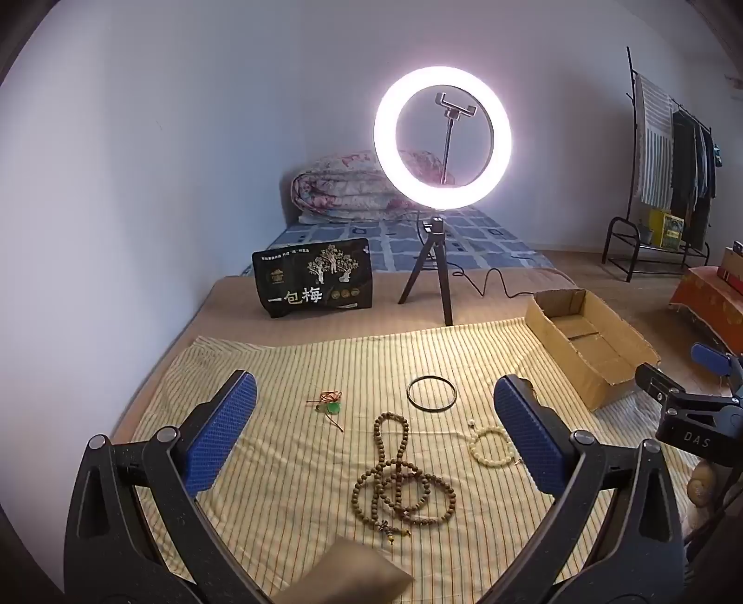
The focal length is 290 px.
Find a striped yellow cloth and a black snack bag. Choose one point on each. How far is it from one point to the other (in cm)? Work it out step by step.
Striped yellow cloth: pixel (277, 504), depth ≈ 23.7 cm
Black snack bag: pixel (310, 275), depth ≈ 54.8 cm
Offset in the image plane ≈ 26.4 cm
Depth offset = 54.8 - 23.7 = 31.1 cm
Total distance = √(offset in the image plane² + depth offset²) = √(26.4² + 31.1²) = 40.8 cm
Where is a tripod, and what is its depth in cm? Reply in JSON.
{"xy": [437, 233], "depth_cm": 51.2}
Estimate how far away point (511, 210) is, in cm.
172.3
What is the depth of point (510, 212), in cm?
173.0
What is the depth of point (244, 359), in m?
0.45
